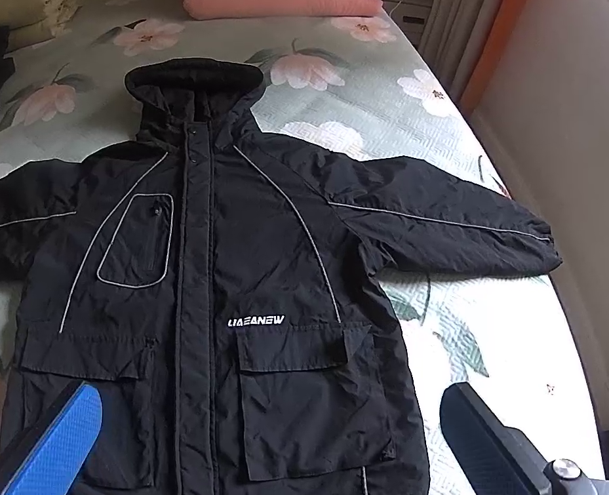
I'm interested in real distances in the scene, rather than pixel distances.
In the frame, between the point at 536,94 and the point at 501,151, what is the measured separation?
13.01 inches

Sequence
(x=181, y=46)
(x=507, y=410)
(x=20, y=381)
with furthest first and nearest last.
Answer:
1. (x=181, y=46)
2. (x=507, y=410)
3. (x=20, y=381)

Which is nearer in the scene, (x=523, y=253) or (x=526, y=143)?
(x=523, y=253)

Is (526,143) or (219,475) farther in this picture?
(526,143)

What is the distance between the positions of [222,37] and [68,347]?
0.864 metres

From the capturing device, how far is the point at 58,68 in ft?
2.818

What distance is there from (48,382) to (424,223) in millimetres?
614

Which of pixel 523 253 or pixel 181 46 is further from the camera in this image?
pixel 181 46

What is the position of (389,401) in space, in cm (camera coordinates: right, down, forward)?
(11.2, 19.6, 48.8)

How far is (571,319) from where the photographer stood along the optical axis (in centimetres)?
127.3

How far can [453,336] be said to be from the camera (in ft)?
1.892

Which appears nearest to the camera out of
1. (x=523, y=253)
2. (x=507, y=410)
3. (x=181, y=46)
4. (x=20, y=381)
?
(x=20, y=381)

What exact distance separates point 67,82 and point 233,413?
87.0 cm

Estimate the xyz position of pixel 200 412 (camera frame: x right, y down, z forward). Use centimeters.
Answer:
(-12.5, 20.1, 45.6)

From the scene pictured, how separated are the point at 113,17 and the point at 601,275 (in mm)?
1807

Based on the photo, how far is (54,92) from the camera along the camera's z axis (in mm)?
800

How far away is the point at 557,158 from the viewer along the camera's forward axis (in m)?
1.264

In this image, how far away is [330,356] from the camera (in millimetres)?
519

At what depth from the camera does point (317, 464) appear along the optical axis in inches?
17.40

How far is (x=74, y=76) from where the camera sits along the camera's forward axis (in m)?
0.838

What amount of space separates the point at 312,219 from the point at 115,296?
0.315 metres

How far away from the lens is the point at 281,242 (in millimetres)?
605

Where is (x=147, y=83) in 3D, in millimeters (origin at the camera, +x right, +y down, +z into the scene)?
(-311, -336, 729)
